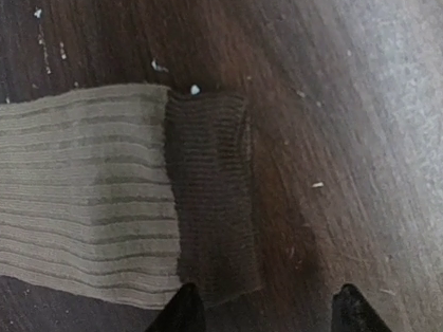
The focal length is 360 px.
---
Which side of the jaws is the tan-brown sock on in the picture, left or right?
Left
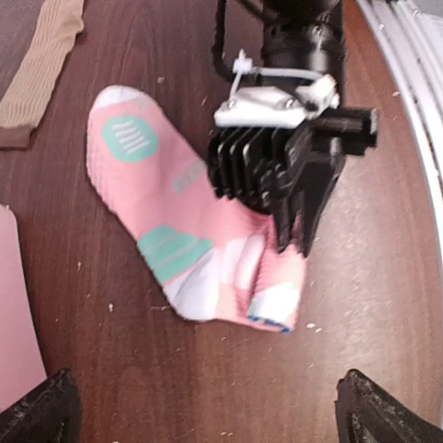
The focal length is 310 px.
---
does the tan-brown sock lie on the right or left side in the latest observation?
Left
